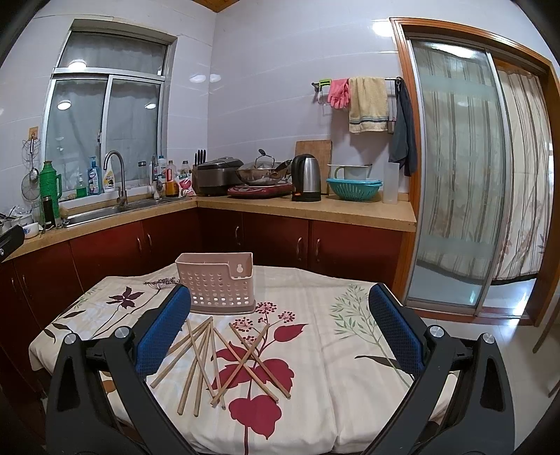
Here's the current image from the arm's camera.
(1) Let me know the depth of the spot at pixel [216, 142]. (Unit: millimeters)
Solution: Approximately 1793 mm.
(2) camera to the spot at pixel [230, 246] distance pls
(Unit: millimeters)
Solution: Approximately 1142 mm.
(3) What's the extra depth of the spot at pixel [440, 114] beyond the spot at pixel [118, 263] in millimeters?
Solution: Approximately 225 mm.
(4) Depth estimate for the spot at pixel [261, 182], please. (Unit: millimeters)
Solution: Approximately 1205 mm.
